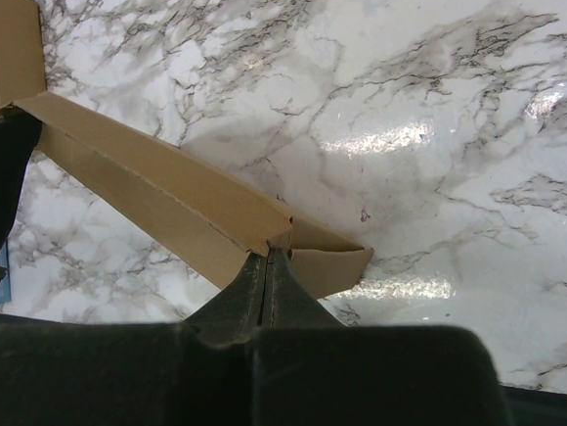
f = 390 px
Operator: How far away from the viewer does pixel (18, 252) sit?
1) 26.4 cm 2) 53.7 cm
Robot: 2) 53.7 cm
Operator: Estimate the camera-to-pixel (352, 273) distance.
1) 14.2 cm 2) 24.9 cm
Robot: 2) 24.9 cm
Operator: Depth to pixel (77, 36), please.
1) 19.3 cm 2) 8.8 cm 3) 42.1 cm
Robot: 3) 42.1 cm
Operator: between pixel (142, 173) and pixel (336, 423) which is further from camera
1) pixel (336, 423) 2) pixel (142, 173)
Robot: 2) pixel (142, 173)
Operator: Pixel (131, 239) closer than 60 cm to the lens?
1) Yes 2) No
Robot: 1) Yes
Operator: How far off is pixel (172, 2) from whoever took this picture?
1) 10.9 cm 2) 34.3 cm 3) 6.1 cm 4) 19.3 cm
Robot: 2) 34.3 cm
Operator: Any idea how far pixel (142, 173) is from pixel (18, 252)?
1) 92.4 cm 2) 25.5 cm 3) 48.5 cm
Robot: 3) 48.5 cm
